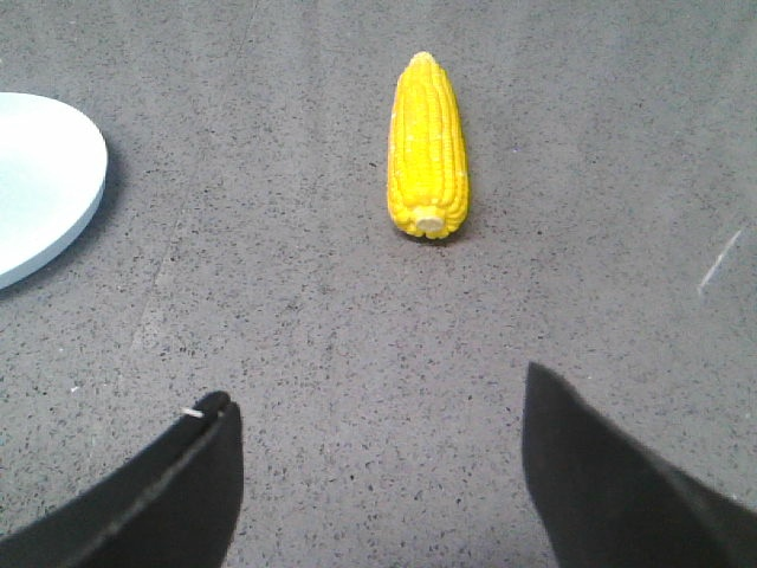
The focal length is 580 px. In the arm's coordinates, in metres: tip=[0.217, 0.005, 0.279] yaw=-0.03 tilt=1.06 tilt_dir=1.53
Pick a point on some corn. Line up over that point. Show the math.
Corn: at (429, 147)
Spot straight below the gripper: below the picture
Gap right in the picture ≈ 0.033 m
Gap up in the picture ≈ 0.244 m
Picture right, in the arm's axes = (cos(yaw), sin(yaw)) = (cos(-0.03), sin(-0.03)) = (1.000, -0.030)
Picture up, in the arm's axes = (-sin(yaw), cos(yaw)) = (0.030, 1.000)
Move = gap right × picture right + gap up × picture up = 0.033 × (1.000, -0.030) + 0.244 × (0.030, 1.000) = (0.040, 0.243) m
Target = tip + move = (0.217, 0.005) + (0.040, 0.243) = (0.257, 0.248) m
Length of the move = √(0.040² + 0.243²) = 0.246 m
Lined up before the move (within 0.02 m)? 0.246 ≥ 0.02, so no
